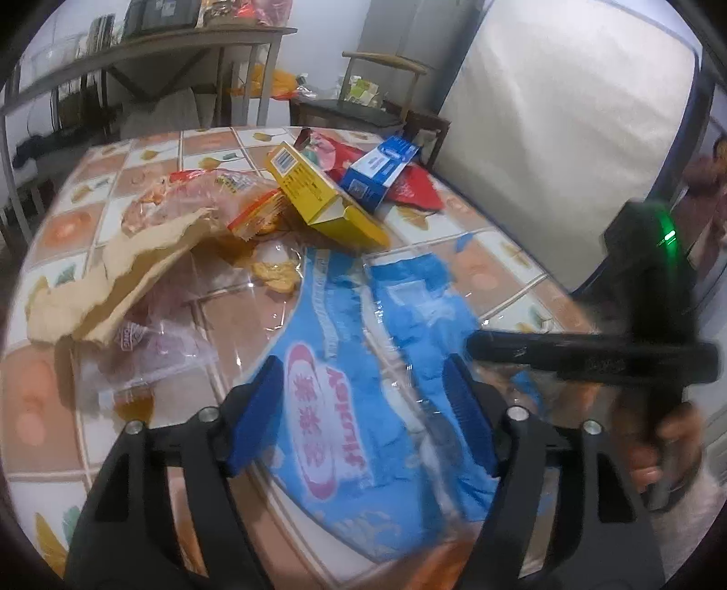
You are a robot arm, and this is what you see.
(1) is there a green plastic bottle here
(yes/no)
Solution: no
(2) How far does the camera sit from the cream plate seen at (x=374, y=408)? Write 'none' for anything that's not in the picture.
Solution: none
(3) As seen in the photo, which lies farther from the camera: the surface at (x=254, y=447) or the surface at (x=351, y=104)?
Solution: the surface at (x=351, y=104)
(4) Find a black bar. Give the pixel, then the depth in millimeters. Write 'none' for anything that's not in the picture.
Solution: (x=591, y=354), 98 millimeters
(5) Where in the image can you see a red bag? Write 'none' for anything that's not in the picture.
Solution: (x=413, y=186)
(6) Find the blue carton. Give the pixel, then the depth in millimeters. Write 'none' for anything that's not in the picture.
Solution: (x=382, y=168), 298 millimeters
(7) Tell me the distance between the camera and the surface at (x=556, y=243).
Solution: ~1251 millimeters
